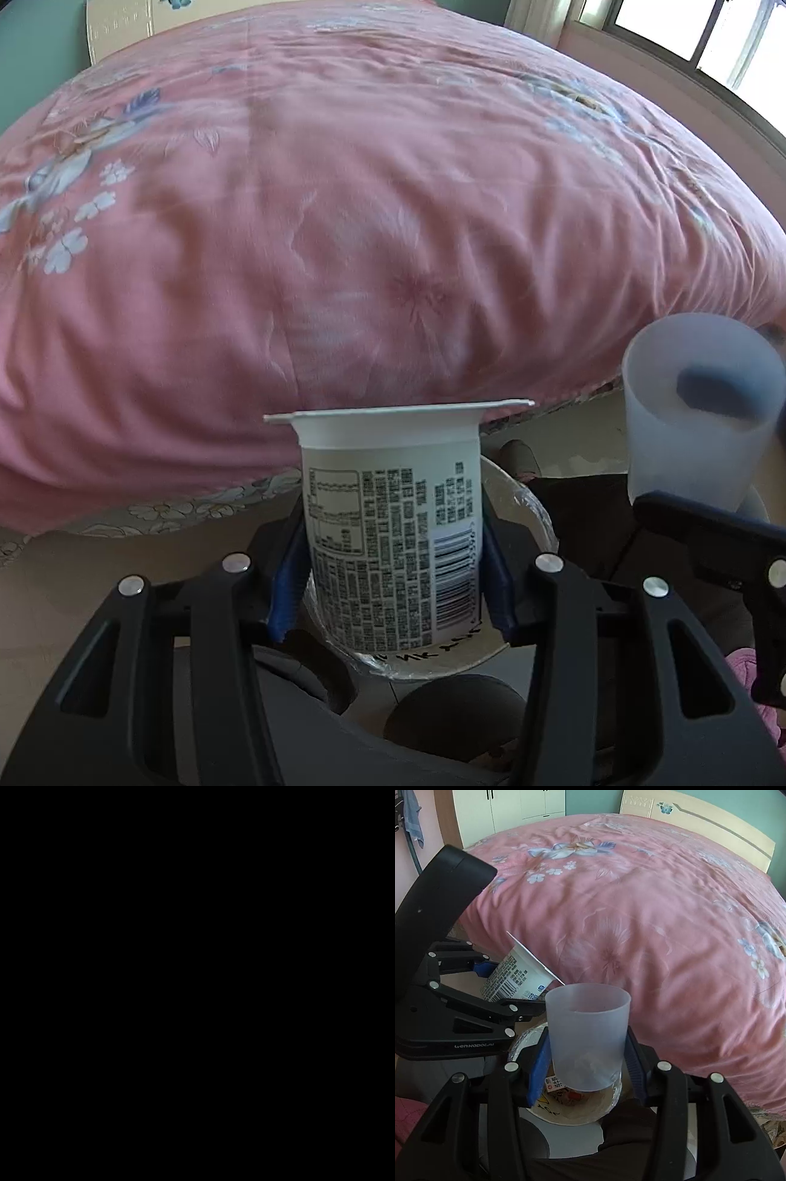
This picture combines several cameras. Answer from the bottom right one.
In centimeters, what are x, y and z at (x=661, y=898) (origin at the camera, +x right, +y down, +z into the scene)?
(11.7, -14.2, 26.2)

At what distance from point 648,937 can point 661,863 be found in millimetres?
329

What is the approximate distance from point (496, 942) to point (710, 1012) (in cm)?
36.6

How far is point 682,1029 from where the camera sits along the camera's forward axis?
0.706 feet

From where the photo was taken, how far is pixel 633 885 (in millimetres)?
277

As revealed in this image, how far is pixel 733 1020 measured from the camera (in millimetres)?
182

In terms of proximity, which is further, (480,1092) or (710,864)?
(710,864)

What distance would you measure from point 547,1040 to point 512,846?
0.662 metres

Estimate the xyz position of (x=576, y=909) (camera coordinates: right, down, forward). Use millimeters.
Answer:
(-19, -108, 246)

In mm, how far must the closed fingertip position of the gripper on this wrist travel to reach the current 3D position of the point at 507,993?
76

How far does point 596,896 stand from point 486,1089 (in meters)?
0.264

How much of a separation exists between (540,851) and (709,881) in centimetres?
47.8

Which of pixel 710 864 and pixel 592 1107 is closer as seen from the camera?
pixel 592 1107

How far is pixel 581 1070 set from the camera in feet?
0.312

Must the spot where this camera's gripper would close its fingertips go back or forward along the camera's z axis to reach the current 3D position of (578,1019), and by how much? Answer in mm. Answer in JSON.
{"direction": "back", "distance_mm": 44}

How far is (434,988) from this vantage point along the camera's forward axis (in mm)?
82

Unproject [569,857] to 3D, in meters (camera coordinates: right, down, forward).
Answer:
(-0.045, -0.289, 0.342)

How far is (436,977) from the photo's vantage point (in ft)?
0.288

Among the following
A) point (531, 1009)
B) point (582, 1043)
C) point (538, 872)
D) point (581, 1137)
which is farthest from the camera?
point (581, 1137)

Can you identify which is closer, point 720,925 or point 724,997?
point 724,997

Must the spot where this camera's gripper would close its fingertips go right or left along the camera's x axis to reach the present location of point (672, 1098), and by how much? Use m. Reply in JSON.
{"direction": "right", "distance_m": 0.033}

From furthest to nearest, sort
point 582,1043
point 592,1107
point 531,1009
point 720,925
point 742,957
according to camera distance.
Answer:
point 592,1107, point 720,925, point 742,957, point 531,1009, point 582,1043

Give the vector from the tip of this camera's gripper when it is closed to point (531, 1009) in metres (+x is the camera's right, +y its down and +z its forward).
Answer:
(-0.049, -0.017, 0.022)

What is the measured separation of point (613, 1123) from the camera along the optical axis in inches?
14.01

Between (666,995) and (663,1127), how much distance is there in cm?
18.6

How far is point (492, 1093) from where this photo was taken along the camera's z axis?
0.056 metres

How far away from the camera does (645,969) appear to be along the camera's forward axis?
220mm
